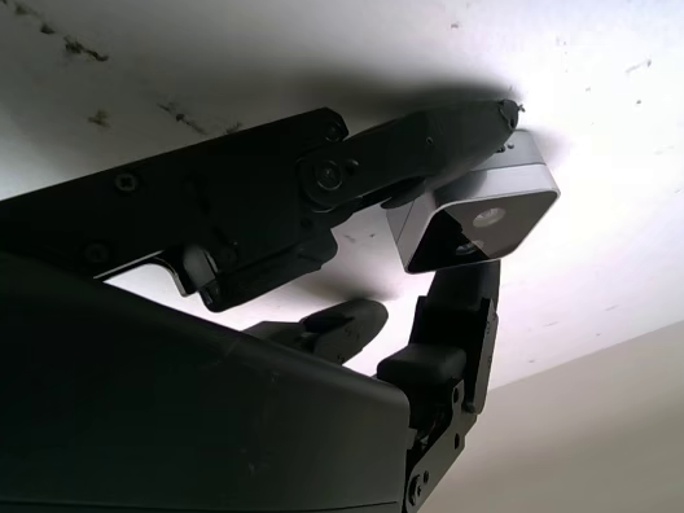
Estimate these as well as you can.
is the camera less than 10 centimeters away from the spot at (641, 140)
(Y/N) N
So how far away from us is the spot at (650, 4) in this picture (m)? about 0.116 meters
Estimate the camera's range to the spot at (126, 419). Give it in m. about 0.055 meters
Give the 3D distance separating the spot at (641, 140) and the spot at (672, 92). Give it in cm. about 2.4 centimeters
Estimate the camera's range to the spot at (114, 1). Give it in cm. about 8.8 centimeters
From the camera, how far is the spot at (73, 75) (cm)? about 9.9 centimeters
